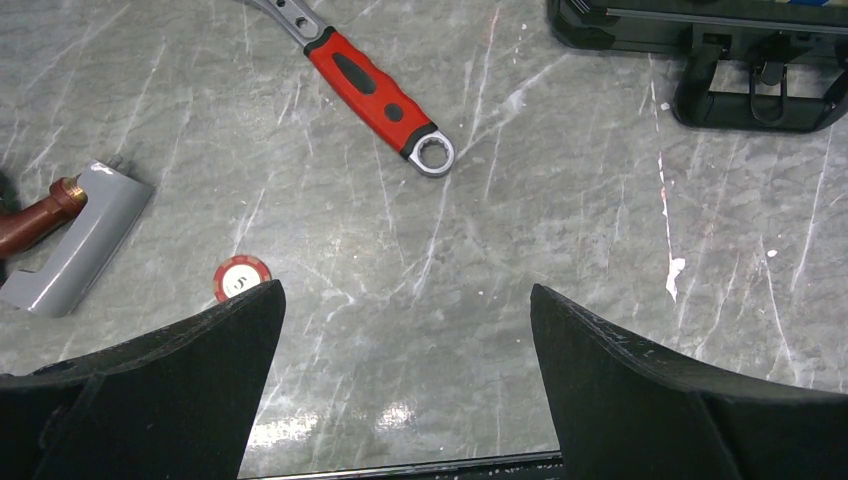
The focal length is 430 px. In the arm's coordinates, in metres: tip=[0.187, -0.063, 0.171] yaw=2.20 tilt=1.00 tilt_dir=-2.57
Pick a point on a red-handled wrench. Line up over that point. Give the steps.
Red-handled wrench: at (363, 85)
Going straight down, the gripper lands at: (392, 291)
Offset right in the picture: about -0.024 m
Offset up in the picture: about 0.145 m
Picture right, in the arm's axes = (cos(yaw), sin(yaw)) = (cos(2.20), sin(2.20)) = (-0.589, 0.808)
Picture up, in the arm's axes = (-sin(yaw), cos(yaw)) = (-0.808, -0.589)
Move = offset right * picture right + offset up * picture up = -0.024 * (-0.589, 0.808) + 0.145 * (-0.808, -0.589) = (-0.103, -0.105) m
Goal = tip + move = (0.187, -0.063) + (-0.103, -0.105) = (0.084, -0.168) m
Length of the move = sqrt((-0.103)^2 + (-0.105)^2) = 0.147 m
Lined up already (within 0.02 m)? 0.147 >= 0.02, so no
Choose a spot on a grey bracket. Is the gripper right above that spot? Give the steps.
Grey bracket: at (45, 292)
Going straight down, the gripper lands at: (392, 291)
Offset right in the picture: about -0.223 m
Offset up in the picture: about -0.004 m
Picture right, in the arm's axes = (cos(yaw), sin(yaw)) = (cos(2.20), sin(2.20)) = (-0.589, 0.808)
Picture up, in the arm's axes = (-sin(yaw), cos(yaw)) = (-0.808, -0.589)
Move = offset right * picture right + offset up * picture up = -0.223 * (-0.589, 0.808) + (-0.004) * (-0.808, -0.589) = (0.135, -0.178) m
Goal = tip + move = (0.187, -0.063) + (0.135, -0.178) = (0.322, -0.241) m
Length of the move = sqrt(0.135^2 + (-0.178)^2) = 0.223 m
Lined up (within 0.02 m)? 0.223 >= 0.02, so no
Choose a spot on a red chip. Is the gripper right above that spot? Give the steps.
Red chip: at (242, 272)
Going straight down, the gripper lands at: (392, 291)
Offset right in the picture: about -0.106 m
Offset up in the picture: about 0.012 m
Picture right, in the arm's axes = (cos(yaw), sin(yaw)) = (cos(2.20), sin(2.20)) = (-0.589, 0.808)
Picture up, in the arm's axes = (-sin(yaw), cos(yaw)) = (-0.808, -0.589)
Move = offset right * picture right + offset up * picture up = -0.106 * (-0.589, 0.808) + 0.012 * (-0.808, -0.589) = (0.053, -0.093) m
Goal = tip + move = (0.187, -0.063) + (0.053, -0.093) = (0.240, -0.156) m
Length of the move = sqrt(0.053^2 + (-0.093)^2) = 0.107 m
Lined up (within 0.02 m)? 0.107 >= 0.02, so no
